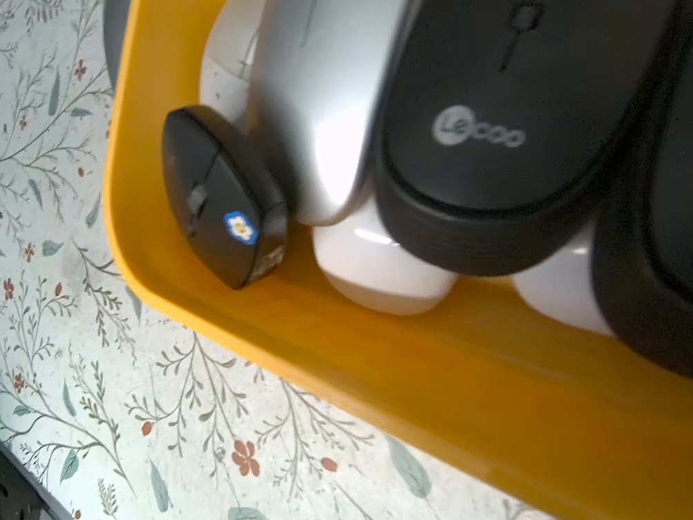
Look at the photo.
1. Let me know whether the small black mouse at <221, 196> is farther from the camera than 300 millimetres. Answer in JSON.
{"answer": false}
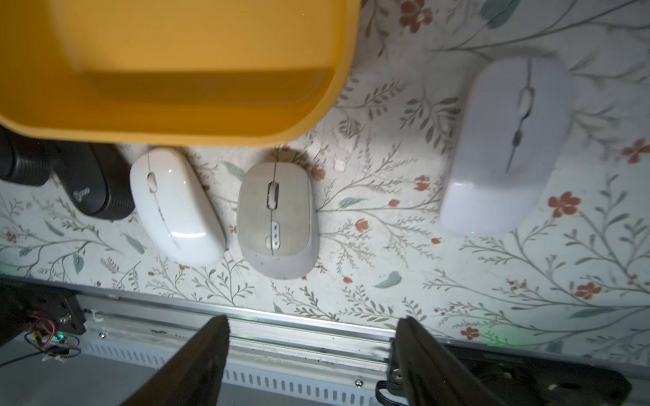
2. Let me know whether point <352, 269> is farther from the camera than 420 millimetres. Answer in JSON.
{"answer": false}
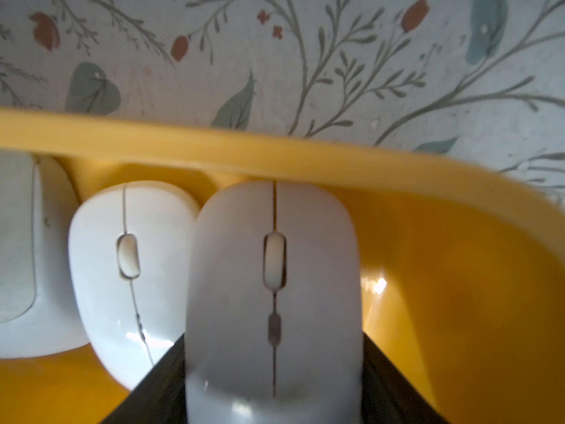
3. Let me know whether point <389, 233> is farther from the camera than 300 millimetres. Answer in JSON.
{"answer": false}
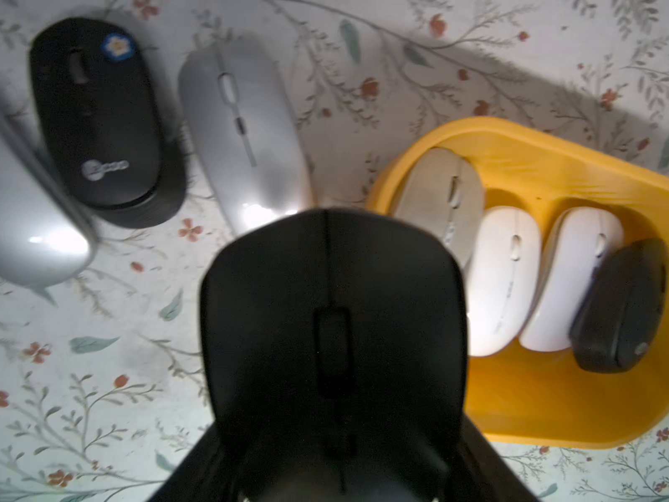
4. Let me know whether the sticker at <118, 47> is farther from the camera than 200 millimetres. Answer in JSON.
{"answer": false}
